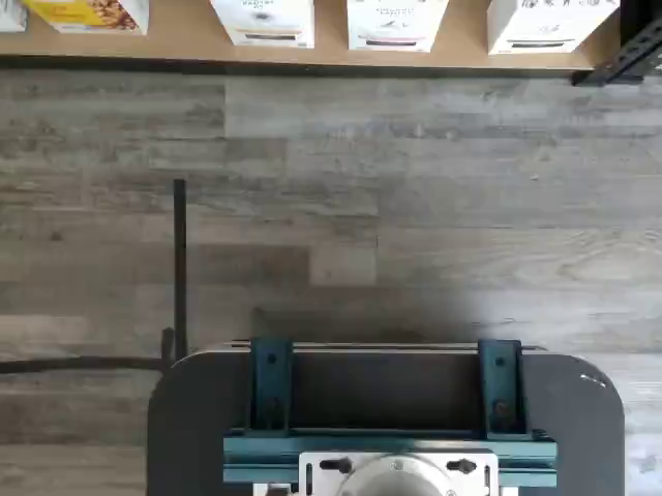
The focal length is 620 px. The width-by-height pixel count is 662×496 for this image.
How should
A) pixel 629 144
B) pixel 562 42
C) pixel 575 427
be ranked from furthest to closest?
pixel 629 144, pixel 562 42, pixel 575 427

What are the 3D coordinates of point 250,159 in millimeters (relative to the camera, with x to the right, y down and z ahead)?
(-142, -159, 994)

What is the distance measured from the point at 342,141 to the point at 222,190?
0.207 meters

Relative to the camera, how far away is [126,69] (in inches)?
39.06

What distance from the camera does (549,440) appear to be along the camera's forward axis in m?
0.601

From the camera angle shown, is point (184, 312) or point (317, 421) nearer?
point (317, 421)

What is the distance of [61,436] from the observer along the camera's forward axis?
0.999 m

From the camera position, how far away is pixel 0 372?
1.003 m

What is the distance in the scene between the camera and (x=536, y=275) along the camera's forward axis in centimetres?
98.0

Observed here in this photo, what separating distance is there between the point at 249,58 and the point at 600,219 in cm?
59.1

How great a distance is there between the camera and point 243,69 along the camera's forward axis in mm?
973

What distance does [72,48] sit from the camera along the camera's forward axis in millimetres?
930

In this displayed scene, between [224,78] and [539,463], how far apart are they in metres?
0.731

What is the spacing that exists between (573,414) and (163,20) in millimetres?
770

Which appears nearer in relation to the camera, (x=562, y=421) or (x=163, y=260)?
(x=562, y=421)

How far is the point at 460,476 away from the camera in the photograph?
58.2 centimetres

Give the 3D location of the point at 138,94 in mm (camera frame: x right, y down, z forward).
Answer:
(-322, -263, 1001)
